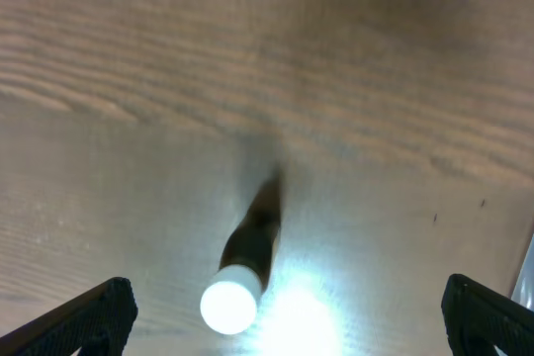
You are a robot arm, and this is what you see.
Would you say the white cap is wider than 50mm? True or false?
false

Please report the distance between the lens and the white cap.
Around 165mm.

